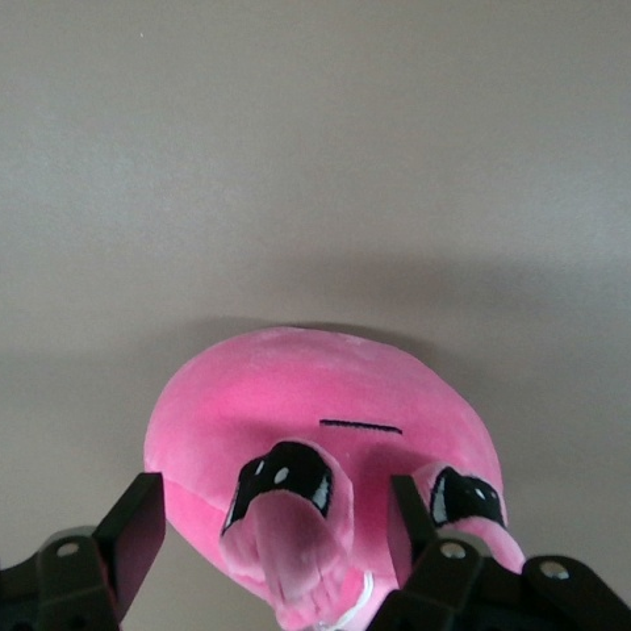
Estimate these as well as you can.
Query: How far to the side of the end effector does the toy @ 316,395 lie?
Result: 1.4 centimetres to the right
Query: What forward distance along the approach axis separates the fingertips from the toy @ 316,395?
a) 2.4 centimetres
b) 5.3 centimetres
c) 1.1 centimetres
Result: b) 5.3 centimetres
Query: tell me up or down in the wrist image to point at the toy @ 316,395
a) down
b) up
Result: b) up
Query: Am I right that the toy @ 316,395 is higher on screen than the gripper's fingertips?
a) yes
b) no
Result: a) yes
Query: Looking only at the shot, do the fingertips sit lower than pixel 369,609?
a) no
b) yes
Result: a) no
